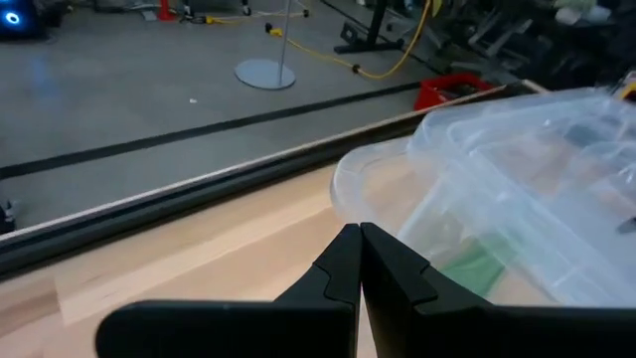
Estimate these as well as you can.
* **distance camera to the spot at pixel (x=519, y=46):** 226 cm
* **distance camera to the spot at pixel (x=470, y=51):** 281 cm
* **distance camera to the spot at pixel (x=394, y=86):** 247 cm
* **distance camera to the spot at pixel (x=141, y=262):** 26 cm
* **distance camera to the spot at pixel (x=540, y=14):** 182 cm
* **distance camera to the spot at pixel (x=332, y=16):** 334 cm
